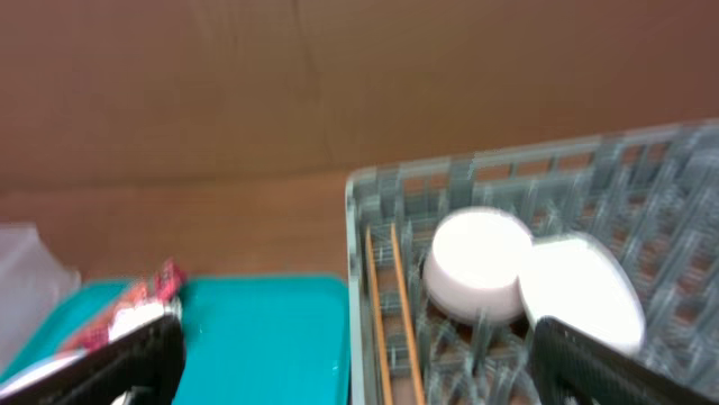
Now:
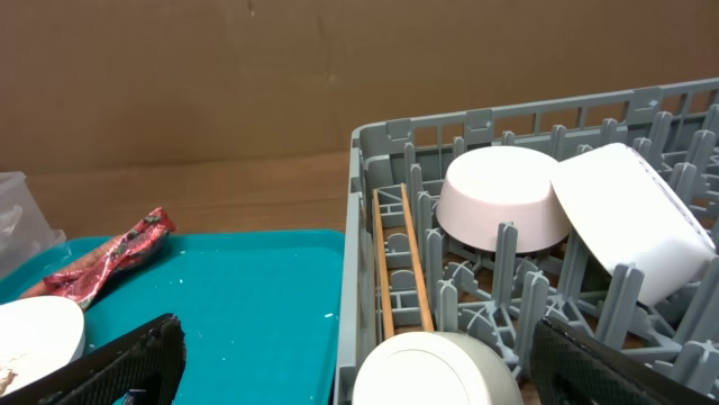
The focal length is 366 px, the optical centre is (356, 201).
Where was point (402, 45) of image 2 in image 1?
[388, 78]
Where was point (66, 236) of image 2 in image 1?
[81, 277]
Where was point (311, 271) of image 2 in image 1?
[315, 318]
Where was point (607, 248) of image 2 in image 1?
hidden
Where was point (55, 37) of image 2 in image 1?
[34, 68]
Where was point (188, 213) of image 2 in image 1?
[193, 247]
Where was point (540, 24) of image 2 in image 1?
[521, 59]
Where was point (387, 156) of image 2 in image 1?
[378, 202]
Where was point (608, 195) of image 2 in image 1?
[562, 296]
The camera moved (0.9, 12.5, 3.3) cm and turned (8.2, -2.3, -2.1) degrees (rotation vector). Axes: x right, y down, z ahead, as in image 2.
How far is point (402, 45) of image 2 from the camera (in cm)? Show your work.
In image 1: (388, 78)
Lens distortion: small
With the camera's turn undone = (388, 78) rotated by (-8.2, 2.3, 2.1) degrees = (405, 135)
Disparity in y = 135 - 45 = 90 px
Pixels from centre = 135 - 201 = -66 px
Depth = (focal length × move down - pixels from centre × move ahead) / disparity = (366 × 12.5 - (-66) × 3.3) / 90 = (4575 - (-217.8)) / 90 = 4792.8 / 90 = 53.3 cm
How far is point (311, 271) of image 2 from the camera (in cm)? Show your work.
In image 1: (315, 318)
Lens distortion: small
With the camera's turn undone = (315, 318) rotated by (-8.2, 2.3, 2.1) degrees = (322, 377)
Disparity in y = 377 - 271 = 106 px
Pixels from centre = 377 - 201 = 176 px
Depth = (focal length × move down - pixels from centre × move ahead) / disparity = (366 × 12.5 - 176 × 3.3) / 106 = (4575 - 580.8) / 106 = 3994.2 / 106 = 37.7 cm
